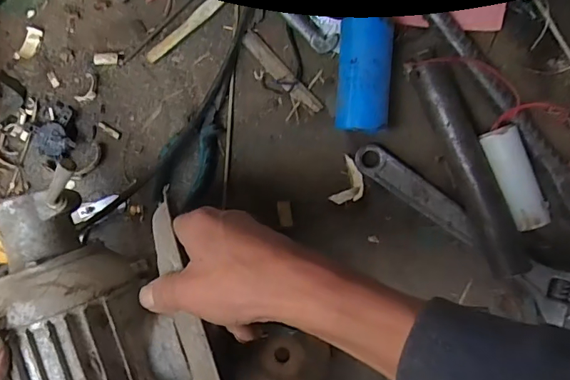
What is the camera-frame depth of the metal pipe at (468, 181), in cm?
45.3
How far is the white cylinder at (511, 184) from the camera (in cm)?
45.0
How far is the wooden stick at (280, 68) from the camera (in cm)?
48.3
